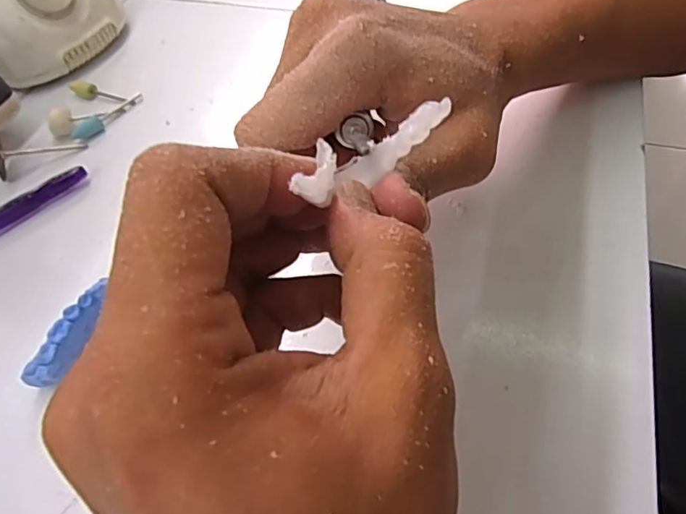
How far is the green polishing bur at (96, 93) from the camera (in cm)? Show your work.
Edge pixels: (68, 85), (132, 100)
Actual size ≈ 4.4 cm
Size in the image = √((132 - 68)² + (100 - 85)²) = 66 px
Focal length ≈ 530 px
Distance = focal length × actual size / size in the image = 530 × 4.4 / 66 = 35.3 cm
